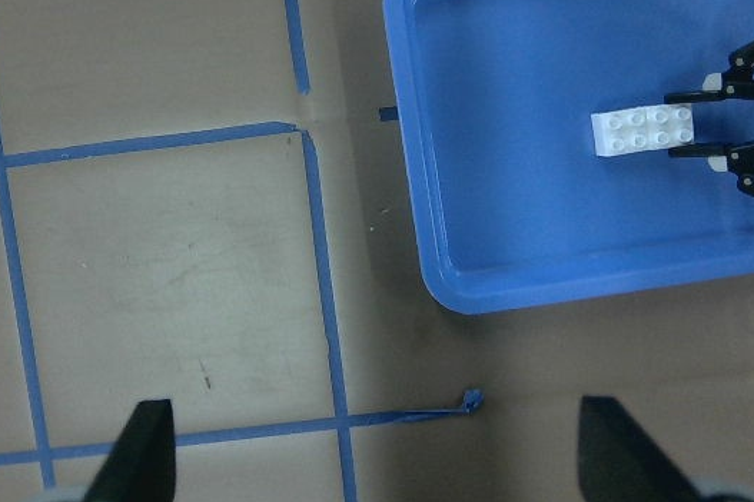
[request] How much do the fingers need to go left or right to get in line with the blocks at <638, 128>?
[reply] 21.4cm right.
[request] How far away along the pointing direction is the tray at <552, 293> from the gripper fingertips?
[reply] Approximately 31.9cm.
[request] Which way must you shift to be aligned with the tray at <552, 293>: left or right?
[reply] Right.
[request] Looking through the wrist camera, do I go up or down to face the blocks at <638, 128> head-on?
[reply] Up.
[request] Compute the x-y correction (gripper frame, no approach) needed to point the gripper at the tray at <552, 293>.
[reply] 15.2cm right, 7.0cm down.
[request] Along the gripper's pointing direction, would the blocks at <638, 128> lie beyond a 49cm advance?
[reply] Nope.
